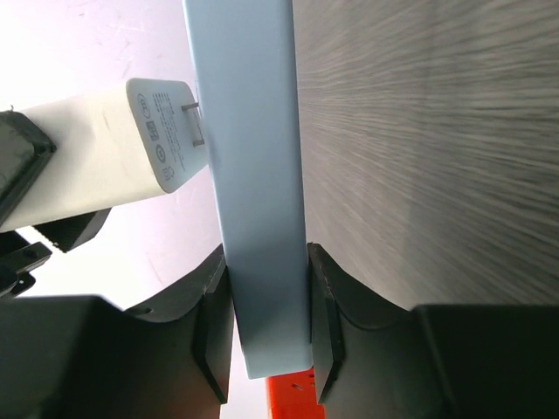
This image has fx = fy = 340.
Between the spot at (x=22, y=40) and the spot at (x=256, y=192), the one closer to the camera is the spot at (x=256, y=192).
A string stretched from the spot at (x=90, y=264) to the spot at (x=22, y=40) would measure 32 cm.
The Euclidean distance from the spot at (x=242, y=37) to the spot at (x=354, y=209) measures 15 cm.
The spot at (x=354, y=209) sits 21 cm from the camera.
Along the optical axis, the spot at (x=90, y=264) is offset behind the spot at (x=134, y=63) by 9 cm.
